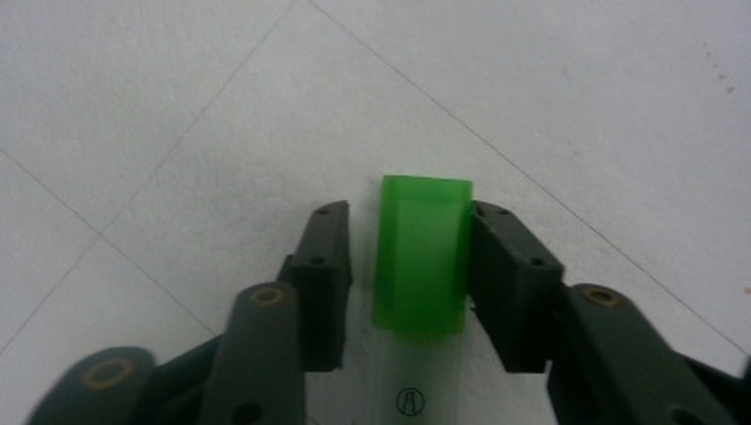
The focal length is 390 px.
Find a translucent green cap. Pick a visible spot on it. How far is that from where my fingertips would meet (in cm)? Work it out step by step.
Where the fingertips would meet: pixel (405, 234), depth ≈ 11.2 cm
Translucent green cap: pixel (425, 204), depth ≈ 8.6 cm
Ahead = object depth − fingertip depth = 8.6 − 11.2 = -2.6 cm
Right of the fingertips ≈ 0.3 cm
Down from the fingertips ≈ -0.8 cm
Straight-line distance = √(ahead² + right² + down²) = √((-2.6)² + 0.3² + (-0.8)²) = 2.7 cm
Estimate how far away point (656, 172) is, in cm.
11.3
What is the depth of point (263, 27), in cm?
11.5
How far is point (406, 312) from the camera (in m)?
0.088
